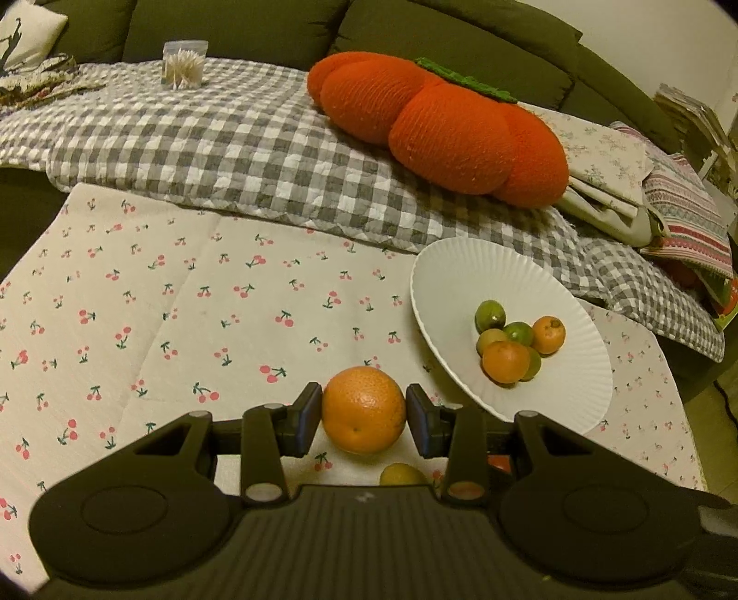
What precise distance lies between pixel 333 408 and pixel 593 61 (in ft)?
3.557

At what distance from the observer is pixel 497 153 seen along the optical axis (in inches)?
11.78

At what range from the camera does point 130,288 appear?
0.222m

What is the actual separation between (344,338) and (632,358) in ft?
1.251

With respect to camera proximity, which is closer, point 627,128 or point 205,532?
point 205,532

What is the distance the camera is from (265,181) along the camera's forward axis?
301mm

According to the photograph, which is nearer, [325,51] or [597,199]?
[597,199]

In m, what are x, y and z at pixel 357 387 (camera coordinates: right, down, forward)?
(-0.003, 0.033, 0.147)

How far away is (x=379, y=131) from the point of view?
0.308m

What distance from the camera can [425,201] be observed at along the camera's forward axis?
1.125ft

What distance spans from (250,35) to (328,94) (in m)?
0.521

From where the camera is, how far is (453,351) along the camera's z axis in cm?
24.2

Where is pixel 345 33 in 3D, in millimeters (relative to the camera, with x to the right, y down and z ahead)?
(-44, -646, 610)

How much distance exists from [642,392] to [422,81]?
445 millimetres

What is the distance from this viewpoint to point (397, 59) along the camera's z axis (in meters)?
0.336

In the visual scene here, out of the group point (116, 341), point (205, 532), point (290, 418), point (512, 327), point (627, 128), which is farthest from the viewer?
point (627, 128)

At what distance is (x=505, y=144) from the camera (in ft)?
0.991

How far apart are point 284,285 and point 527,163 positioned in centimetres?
27.8

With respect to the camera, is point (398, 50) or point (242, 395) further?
point (398, 50)

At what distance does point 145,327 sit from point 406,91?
314 millimetres

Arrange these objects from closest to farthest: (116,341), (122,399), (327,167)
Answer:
(122,399)
(116,341)
(327,167)

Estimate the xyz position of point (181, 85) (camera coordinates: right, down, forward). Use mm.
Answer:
(-269, -331, 372)

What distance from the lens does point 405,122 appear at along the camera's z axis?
287 mm
